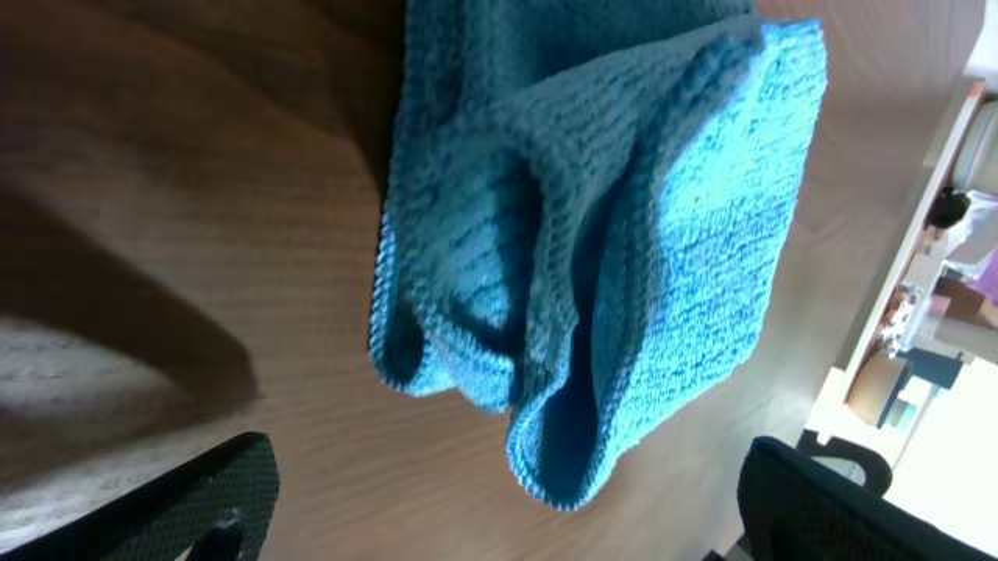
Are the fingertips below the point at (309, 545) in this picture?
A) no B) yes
A
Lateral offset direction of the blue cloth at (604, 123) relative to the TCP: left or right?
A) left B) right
B
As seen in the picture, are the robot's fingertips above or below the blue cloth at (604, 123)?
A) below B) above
A
